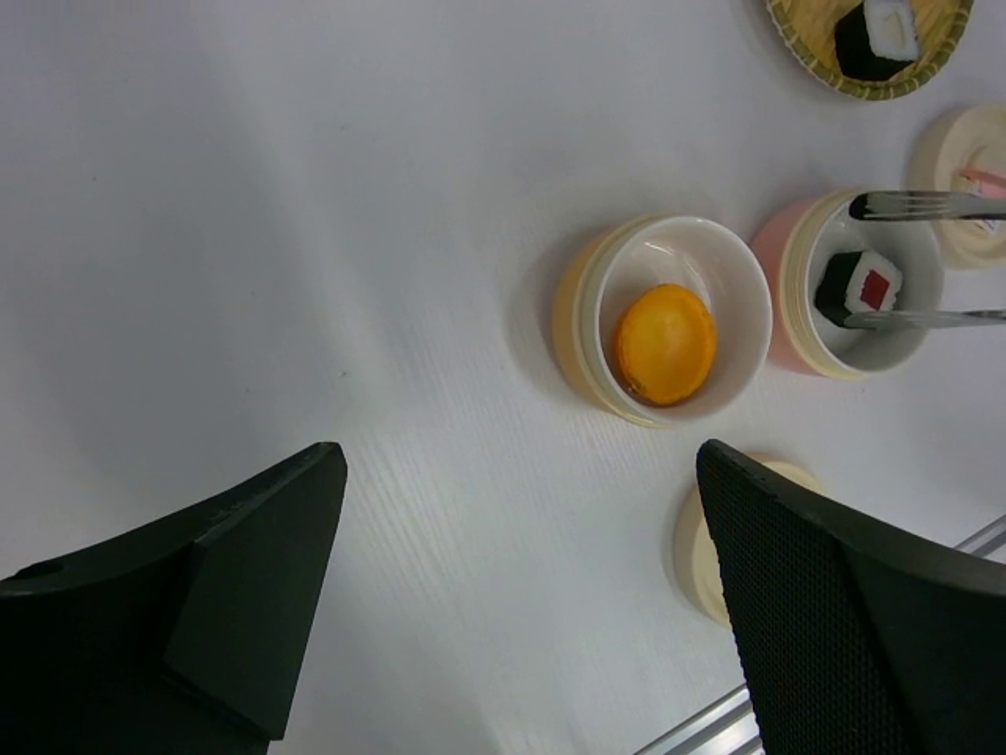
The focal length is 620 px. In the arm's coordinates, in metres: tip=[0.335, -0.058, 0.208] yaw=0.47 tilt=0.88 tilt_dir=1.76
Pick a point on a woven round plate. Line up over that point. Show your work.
Woven round plate: pixel (805, 22)
Where the gripper would land: (408, 403)
Offset right in the picture ≈ 0.246 m
Offset up in the picture ≈ 0.230 m
Picture right, in the arm's axes = (cos(yaw), sin(yaw)) = (cos(0.47), sin(0.47)) = (0.892, 0.453)
Picture up, in the arm's axes = (-sin(yaw), cos(yaw)) = (-0.453, 0.892)
Move = offset right * picture right + offset up * picture up = 0.246 * (0.892, 0.453) + 0.230 * (-0.453, 0.892) = (0.115, 0.317) m
Goal = tip + move = (0.335, -0.058) + (0.115, 0.317) = (0.450, 0.259) m
Length of the move = sqrt(0.115^2 + 0.317^2) = 0.337 m
Lined up before moving (within 0.02 m)? 0.337 >= 0.02, so no
